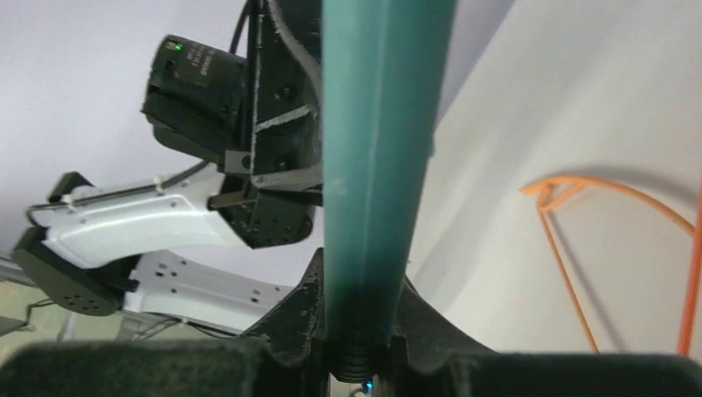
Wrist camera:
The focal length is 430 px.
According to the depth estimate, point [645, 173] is 14.8 inches from the camera.
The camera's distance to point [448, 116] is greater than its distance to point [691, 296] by 17.2 inches.
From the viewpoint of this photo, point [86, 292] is 16.4 inches away.
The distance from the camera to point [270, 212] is 12.3 inches.
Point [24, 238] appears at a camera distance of 15.0 inches.
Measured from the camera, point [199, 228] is 13.8 inches away.
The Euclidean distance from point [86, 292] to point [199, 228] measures 6.3 inches.
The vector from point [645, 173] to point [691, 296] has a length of 5.3 inches.
